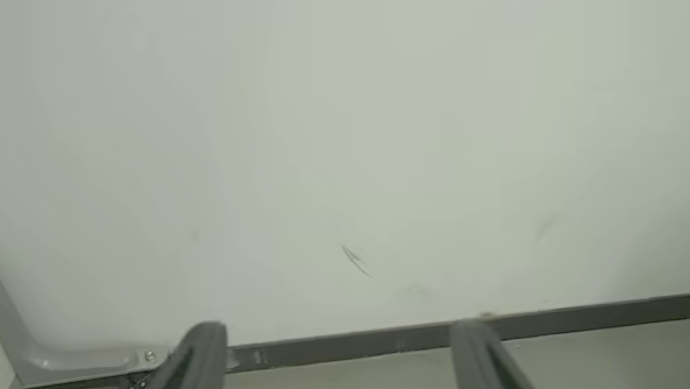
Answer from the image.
I want to know how far the spot at pixel (x=435, y=304) is from the camera. (Unit: mm) -> 828 mm
How far apart, point to point, are the spot at pixel (x=327, y=25) and the spot at pixel (x=0, y=106)? (Unit: mm) -> 400 mm
What depth would a depth sensor at the camera report for the spot at pixel (x=0, y=106)? (Unit: mm) -> 693 mm
For the log: distance between the spot at pixel (x=182, y=198) and the spot at pixel (x=605, y=256)? (Unit: mm) -> 606 mm
what depth is the spot at pixel (x=248, y=170) at
(Unit: mm) -> 737 mm
What's the camera depth reading for the spot at pixel (x=605, y=256)? (Unit: mm) -> 814 mm
What's the z-distance of the spot at pixel (x=327, y=25) from the camera? (Unit: mm) -> 681 mm
Say the depth of the spot at pixel (x=340, y=332). (Unit: mm) -> 838 mm
